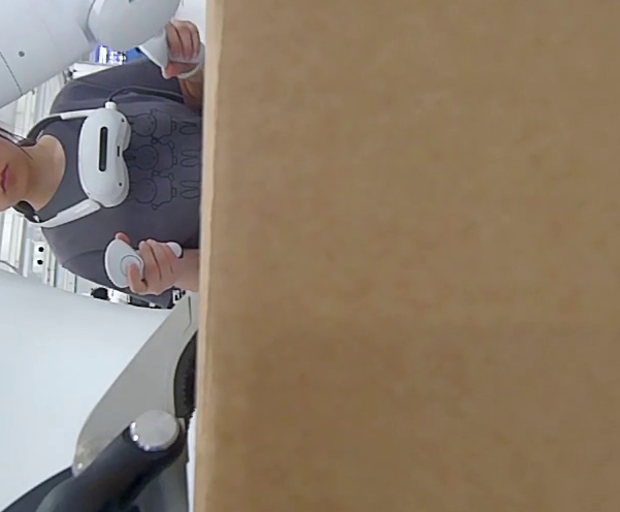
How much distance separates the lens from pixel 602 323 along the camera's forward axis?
0.204 ft

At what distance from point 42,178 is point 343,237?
89.5 cm

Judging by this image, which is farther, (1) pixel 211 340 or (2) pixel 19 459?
(2) pixel 19 459

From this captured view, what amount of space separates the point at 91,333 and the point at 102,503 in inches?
13.51

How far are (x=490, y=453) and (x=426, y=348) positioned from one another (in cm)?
1.4

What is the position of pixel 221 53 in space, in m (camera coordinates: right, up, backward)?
(-0.011, 0.024, -0.059)

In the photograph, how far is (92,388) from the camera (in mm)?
355

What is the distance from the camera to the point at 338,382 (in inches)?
2.22

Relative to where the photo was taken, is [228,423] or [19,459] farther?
[19,459]

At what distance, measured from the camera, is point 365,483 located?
0.180 feet

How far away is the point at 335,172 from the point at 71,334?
0.364m

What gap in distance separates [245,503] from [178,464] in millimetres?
25

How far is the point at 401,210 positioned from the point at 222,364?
2.8cm

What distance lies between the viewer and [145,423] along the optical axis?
0.249 feet

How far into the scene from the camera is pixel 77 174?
82.4 centimetres

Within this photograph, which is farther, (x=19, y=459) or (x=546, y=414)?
(x=19, y=459)

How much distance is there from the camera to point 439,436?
5.7cm

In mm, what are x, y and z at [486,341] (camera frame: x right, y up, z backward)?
(20, -10, -60)

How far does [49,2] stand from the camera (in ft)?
1.380

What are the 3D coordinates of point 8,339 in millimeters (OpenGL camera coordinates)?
(-219, -59, -323)

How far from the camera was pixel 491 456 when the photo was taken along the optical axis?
5.8cm
